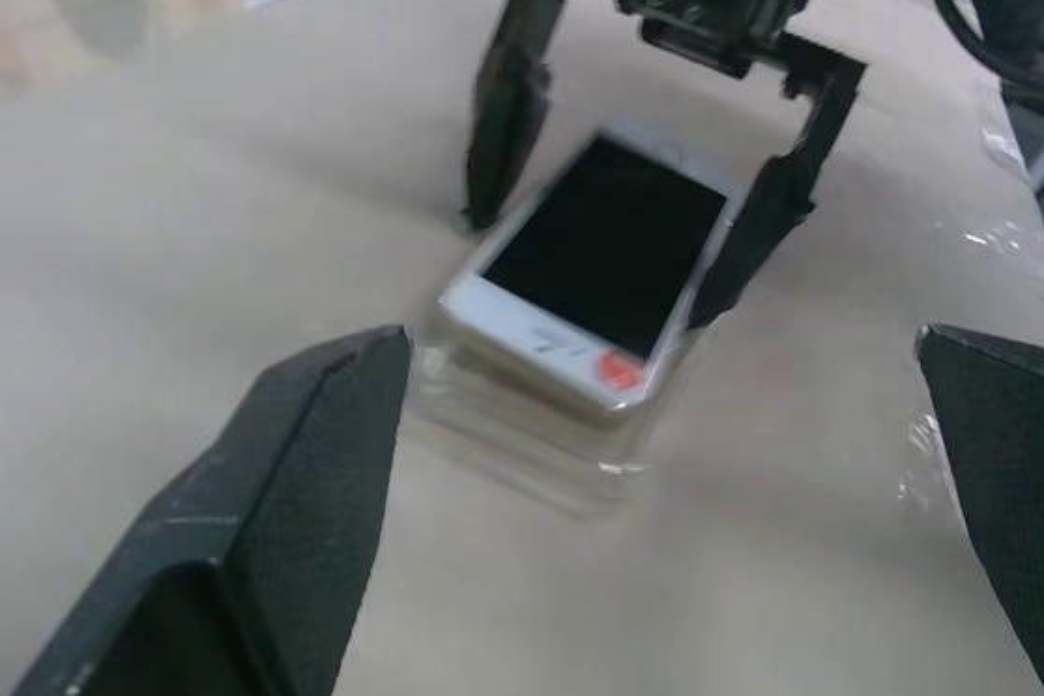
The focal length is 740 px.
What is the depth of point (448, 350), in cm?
18.6
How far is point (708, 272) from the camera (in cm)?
20.5
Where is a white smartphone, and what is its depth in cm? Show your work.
Pixel: (580, 289)
Endpoints: (517, 210), (687, 312)
Size in pixels = sqrt((687 - 517)^2 + (312 - 210)^2) = 198 px
Actual size: about 5.7 cm
Depth = focal length * actual size / size in pixels = 740 * 5.7 / 198 = 21.3 cm
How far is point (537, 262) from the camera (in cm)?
20.1
